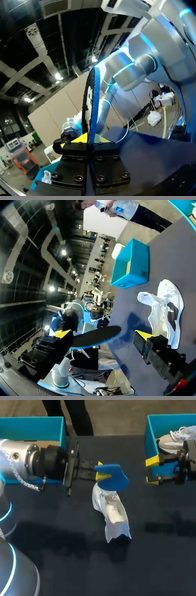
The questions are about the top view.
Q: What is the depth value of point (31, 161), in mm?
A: I'd say 1637 mm.
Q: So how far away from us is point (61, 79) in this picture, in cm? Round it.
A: It's roughly 671 cm from the lens.
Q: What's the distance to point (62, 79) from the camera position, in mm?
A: Maybe 6802 mm.
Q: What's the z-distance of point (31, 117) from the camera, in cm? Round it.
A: Roughly 197 cm from the viewpoint.
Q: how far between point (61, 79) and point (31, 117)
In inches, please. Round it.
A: My estimate is 210 in.
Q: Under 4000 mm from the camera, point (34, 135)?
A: No.
